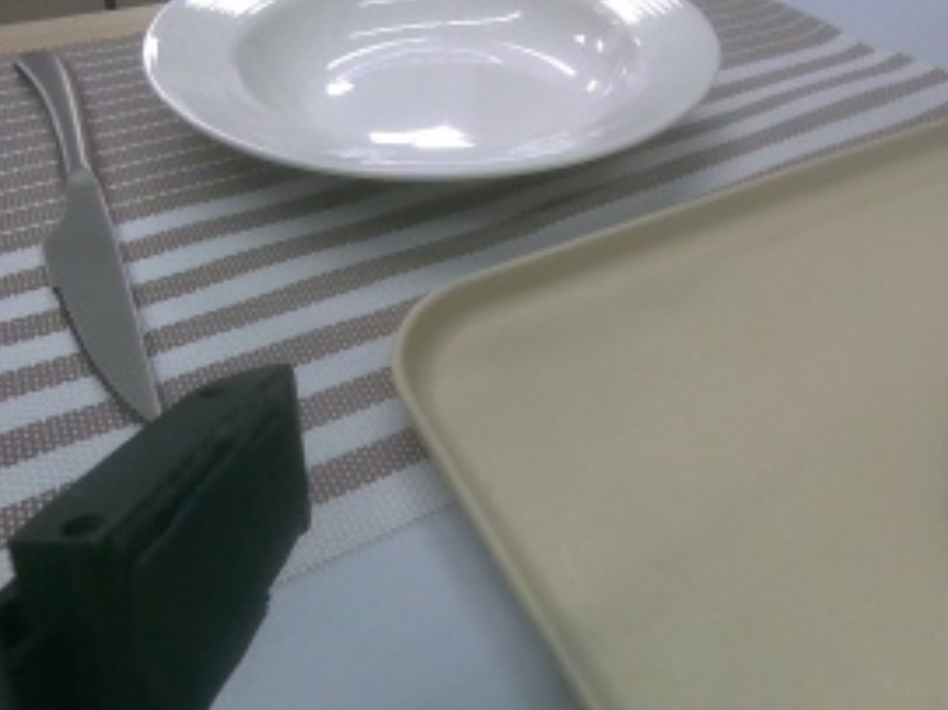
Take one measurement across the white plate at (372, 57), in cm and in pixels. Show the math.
Real size ≈ 20.3 cm
Edges: (145, 55), (718, 55)
Size in pixels = 718 − 145 = 573 px
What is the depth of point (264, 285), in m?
0.230
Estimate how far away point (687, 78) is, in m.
0.274
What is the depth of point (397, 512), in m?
0.179
